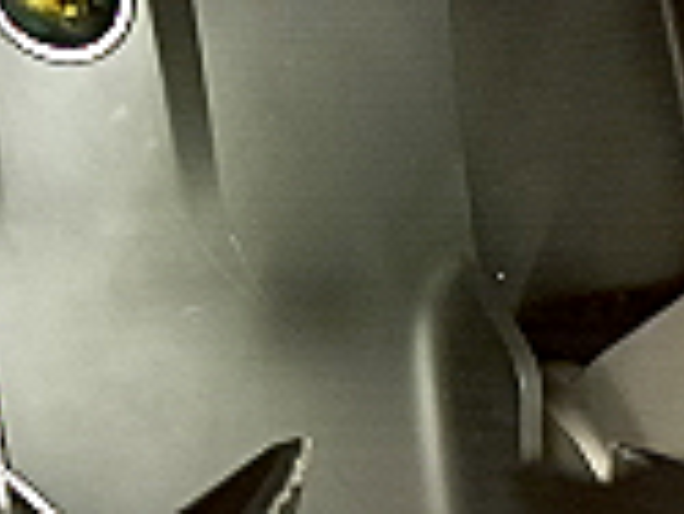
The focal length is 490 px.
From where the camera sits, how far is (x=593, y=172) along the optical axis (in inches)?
11.89

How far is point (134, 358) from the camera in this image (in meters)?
0.219

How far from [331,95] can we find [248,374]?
0.455ft

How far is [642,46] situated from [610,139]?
0.070 metres

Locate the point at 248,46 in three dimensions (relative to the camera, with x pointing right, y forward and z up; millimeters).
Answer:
(-43, 230, 97)

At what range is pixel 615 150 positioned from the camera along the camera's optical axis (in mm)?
306

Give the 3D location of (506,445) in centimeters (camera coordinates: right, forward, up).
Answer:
(7.6, 22.0, -8.7)

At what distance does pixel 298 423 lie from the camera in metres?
0.236

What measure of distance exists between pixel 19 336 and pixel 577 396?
241mm

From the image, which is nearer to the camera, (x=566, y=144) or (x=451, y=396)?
(x=451, y=396)

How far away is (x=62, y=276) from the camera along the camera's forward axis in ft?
0.697

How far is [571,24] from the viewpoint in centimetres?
30.9

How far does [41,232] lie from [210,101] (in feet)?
0.298

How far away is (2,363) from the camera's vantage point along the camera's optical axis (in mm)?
207

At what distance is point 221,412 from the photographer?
22.8 centimetres

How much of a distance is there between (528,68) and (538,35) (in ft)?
0.079

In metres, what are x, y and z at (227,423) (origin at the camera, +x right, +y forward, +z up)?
(-0.053, 0.229, -0.078)

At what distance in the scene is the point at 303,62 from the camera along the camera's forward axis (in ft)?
0.774

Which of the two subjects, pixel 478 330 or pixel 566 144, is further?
pixel 566 144

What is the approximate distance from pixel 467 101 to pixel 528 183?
61 millimetres

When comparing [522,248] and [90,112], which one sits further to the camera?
[522,248]
